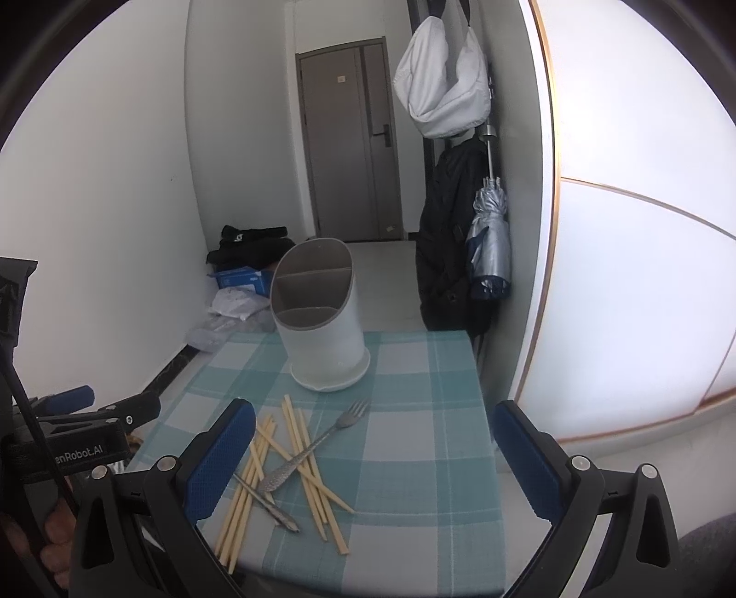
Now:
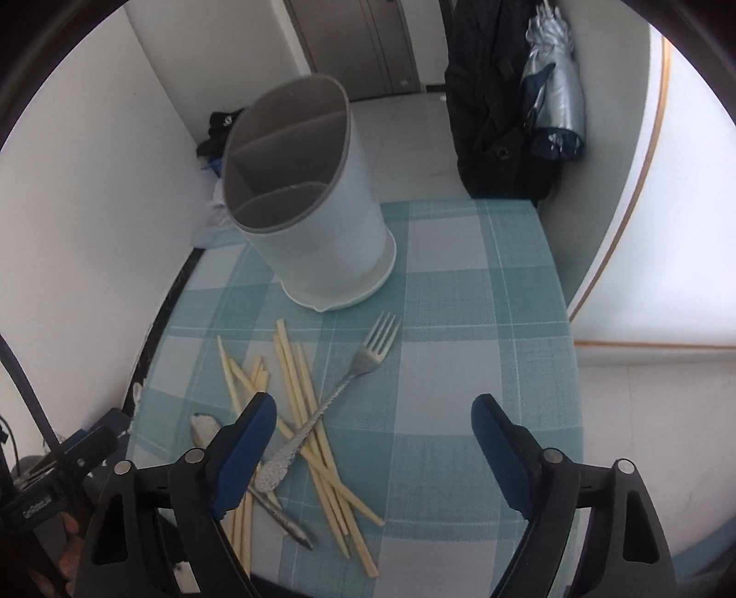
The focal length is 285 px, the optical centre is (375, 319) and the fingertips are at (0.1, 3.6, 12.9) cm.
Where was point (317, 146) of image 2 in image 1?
[333, 287]
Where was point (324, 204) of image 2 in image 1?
[334, 321]
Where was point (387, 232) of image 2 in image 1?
[364, 348]
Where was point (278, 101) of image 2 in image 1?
[312, 250]
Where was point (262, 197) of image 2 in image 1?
[296, 309]
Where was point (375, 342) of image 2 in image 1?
[353, 410]
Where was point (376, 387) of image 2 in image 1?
[351, 435]
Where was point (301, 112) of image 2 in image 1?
[324, 262]
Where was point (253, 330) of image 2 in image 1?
[265, 399]
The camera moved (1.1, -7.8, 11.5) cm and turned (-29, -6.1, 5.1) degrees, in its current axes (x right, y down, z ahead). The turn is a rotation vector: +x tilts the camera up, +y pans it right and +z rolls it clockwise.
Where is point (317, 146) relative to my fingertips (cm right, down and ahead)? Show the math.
Same point in image 1: (333, 287)
Lens distortion: too large to triangulate
Estimated depth ~ 17.7 cm
Right of the camera ~ -4.2 cm
Down from the camera ~ -12.6 cm
From the fingertips = (right, down, depth) - fingertips = (-4.2, -12.6, 17.7) - (0.1, 3.6, 12.9) = (-4.3, -16.2, 4.8) cm
Would closing now pinch that exact spot? no
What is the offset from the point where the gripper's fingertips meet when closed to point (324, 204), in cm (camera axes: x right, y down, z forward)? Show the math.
Same point in image 1: (334, 321)
Lens distortion: too large to triangulate
Estimated depth ~ 15.9 cm
Right of the camera ~ -3.1 cm
Down from the camera ~ -7.0 cm
From the fingertips = (right, down, depth) - fingertips = (-3.1, -7.0, 15.9) - (0.1, 3.6, 12.9) = (-3.2, -10.6, 3.0) cm
Would closing now pinch that exact spot? no
